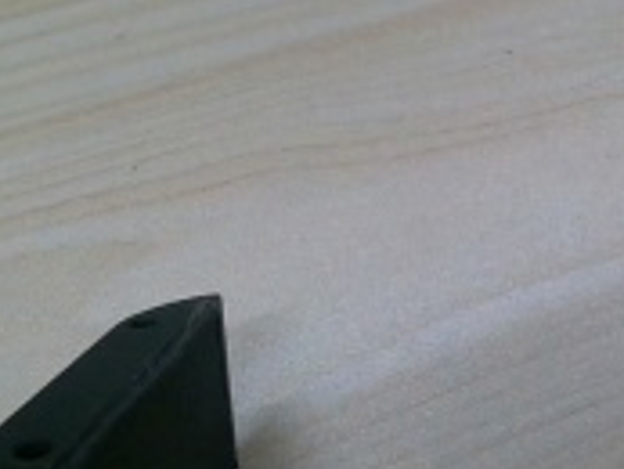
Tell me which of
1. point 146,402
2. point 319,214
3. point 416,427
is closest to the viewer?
point 146,402

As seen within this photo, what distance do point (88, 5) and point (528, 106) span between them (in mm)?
86

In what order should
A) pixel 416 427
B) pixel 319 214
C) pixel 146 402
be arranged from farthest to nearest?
pixel 319 214 > pixel 416 427 > pixel 146 402

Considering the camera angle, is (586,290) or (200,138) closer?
(586,290)

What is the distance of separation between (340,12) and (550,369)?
80mm

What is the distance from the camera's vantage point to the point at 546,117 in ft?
0.42

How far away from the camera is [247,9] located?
0.15m

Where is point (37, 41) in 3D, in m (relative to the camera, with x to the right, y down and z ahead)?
(-0.048, -0.035, 0.159)

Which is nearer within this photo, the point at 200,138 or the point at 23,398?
the point at 23,398

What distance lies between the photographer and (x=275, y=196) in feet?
0.43

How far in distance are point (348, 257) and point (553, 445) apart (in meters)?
0.04

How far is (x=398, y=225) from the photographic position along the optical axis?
123 millimetres

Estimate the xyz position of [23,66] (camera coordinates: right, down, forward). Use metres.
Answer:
(-0.050, -0.029, 0.156)

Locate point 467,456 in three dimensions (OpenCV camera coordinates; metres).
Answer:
(0.020, 0.029, 0.101)

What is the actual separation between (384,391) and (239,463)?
21 mm

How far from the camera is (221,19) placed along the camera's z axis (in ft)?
0.51

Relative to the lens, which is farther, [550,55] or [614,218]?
[550,55]

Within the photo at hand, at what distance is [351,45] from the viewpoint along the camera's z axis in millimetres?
146

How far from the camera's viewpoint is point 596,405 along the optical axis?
0.330 ft

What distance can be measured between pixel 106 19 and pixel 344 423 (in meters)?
0.09

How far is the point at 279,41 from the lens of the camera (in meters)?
0.15

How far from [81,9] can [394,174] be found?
0.07 meters

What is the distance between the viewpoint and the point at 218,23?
15.4 cm
